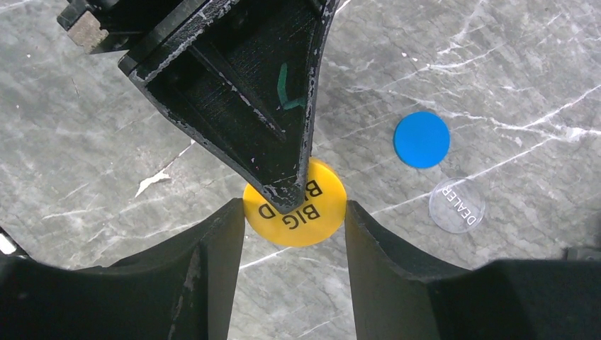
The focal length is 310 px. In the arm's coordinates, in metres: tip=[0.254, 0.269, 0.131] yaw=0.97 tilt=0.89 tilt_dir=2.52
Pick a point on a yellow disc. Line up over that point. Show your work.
Yellow disc: at (301, 228)
Going straight down, the gripper lands at: (294, 207)
Error right in the image ~ 0.004 m
Error up in the image ~ -0.011 m
Image right, in the arm's axes = (cos(yaw), sin(yaw)) = (cos(0.97), sin(0.97)) = (0.565, 0.825)
Image up, in the arm's axes = (-sin(yaw), cos(yaw)) = (-0.825, 0.565)
Move = error right * image right + error up * image up = 0.004 * (0.565, 0.825) + (-0.011) * (-0.825, 0.565) = (0.011, -0.003) m
New position = tip + move = (0.254, 0.269) + (0.011, -0.003) = (0.265, 0.266) m
Length of the move = sqrt(0.011**2 + (-0.003)**2) = 0.011 m
Already lined up (within 0.02 m)? 0.011 < 0.02, so yes
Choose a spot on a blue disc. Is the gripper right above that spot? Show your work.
Blue disc: at (422, 137)
Going straight down, the gripper lands at: (294, 207)
Error right in the image ~ 0.112 m
Error up in the image ~ 0.049 m
Image right, in the arm's axes = (cos(yaw), sin(yaw)) = (cos(0.97), sin(0.97)) = (0.565, 0.825)
Image up, in the arm's axes = (-sin(yaw), cos(yaw)) = (-0.825, 0.565)
Move = error right * image right + error up * image up = 0.112 * (0.565, 0.825) + 0.049 * (-0.825, 0.565) = (0.023, 0.120) m
New position = tip + move = (0.254, 0.269) + (0.023, 0.120) = (0.277, 0.389) m
Length of the move = sqrt(0.023**2 + 0.120**2) = 0.122 m
Lined up (within 0.02 m)? 0.122 >= 0.02, so no
